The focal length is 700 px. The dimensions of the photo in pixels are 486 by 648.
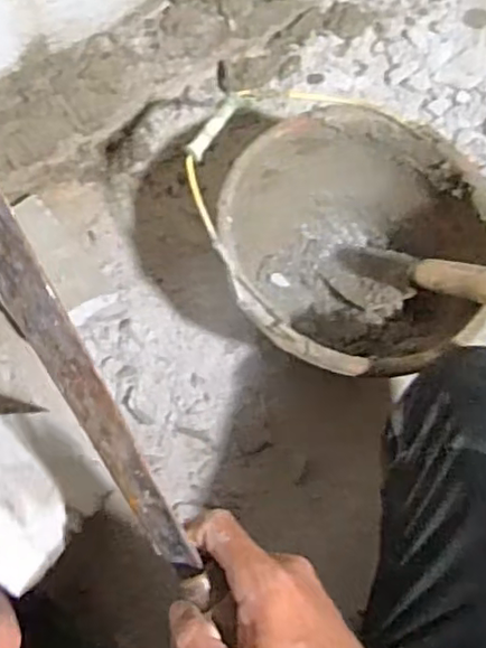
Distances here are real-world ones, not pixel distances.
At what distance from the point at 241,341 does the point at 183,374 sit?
0.266 feet

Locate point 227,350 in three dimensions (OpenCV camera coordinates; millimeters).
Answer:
(-19, 33, 851)

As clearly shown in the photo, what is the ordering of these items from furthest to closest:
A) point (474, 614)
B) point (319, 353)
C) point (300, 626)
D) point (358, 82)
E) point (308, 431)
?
1. point (358, 82)
2. point (308, 431)
3. point (319, 353)
4. point (474, 614)
5. point (300, 626)

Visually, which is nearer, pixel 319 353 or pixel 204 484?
pixel 319 353

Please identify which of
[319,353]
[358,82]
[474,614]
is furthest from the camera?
[358,82]

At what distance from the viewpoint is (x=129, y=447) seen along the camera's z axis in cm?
38.1

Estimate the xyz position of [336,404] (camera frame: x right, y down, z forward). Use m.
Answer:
(0.112, 0.097, 0.843)

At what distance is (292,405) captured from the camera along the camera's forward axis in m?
0.846

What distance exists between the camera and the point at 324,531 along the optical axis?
2.667 feet

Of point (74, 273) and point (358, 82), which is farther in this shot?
point (358, 82)

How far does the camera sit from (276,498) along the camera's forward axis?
32.41 inches

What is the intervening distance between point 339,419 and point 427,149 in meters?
0.321

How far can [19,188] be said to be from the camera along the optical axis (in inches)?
34.56

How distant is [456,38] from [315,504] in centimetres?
66.3

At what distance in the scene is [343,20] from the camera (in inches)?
39.19

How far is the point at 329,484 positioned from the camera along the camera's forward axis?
82.7cm

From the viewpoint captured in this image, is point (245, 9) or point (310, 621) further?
point (245, 9)

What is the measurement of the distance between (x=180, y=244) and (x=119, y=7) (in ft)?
0.984

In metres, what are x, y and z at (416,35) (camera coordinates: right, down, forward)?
(0.239, -0.399, 0.995)

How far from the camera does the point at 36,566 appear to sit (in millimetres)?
395

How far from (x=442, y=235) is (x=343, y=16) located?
0.406 metres

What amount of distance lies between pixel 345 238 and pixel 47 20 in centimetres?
44.2

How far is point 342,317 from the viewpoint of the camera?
2.643 ft
